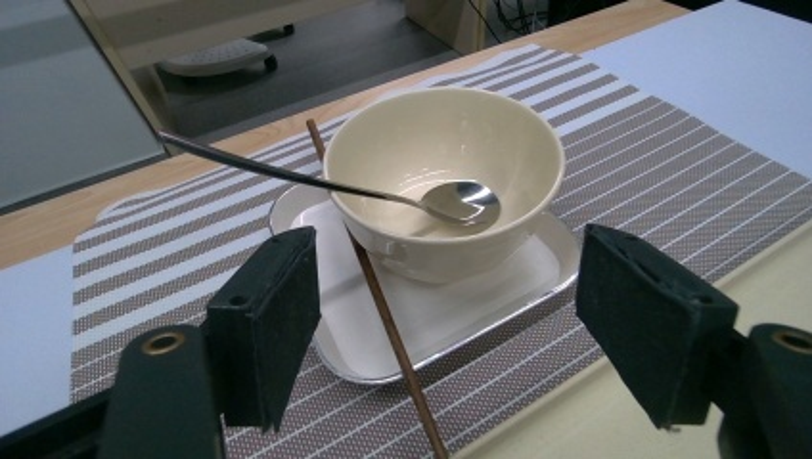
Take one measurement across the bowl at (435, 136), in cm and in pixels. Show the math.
Real size ≈ 11.4 cm
Edge pixels: (343, 215), (559, 143)
Size in pixels = √((559 − 343)² + (215 − 143)²) = 228 px
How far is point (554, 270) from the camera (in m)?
0.236
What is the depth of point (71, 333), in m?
0.236
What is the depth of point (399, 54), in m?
1.699
